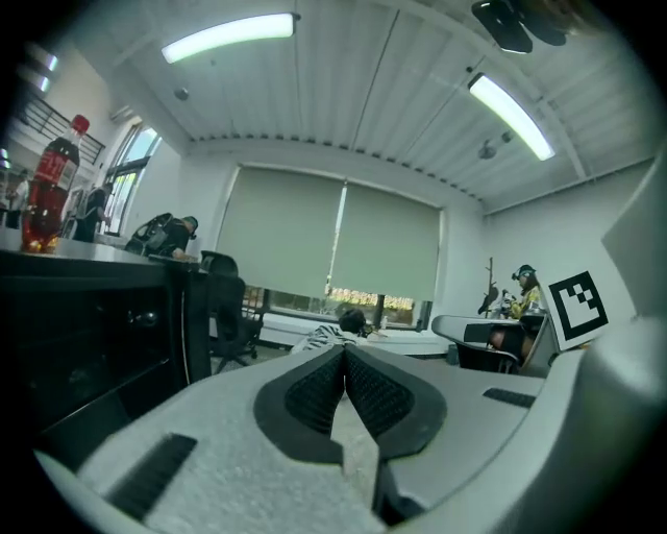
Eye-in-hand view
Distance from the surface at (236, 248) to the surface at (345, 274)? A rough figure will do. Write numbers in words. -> One hundred sixty-two centimetres
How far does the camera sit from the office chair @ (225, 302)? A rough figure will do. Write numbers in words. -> Ninety-five centimetres
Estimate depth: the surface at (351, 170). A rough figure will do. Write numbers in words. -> Two hundred eight centimetres
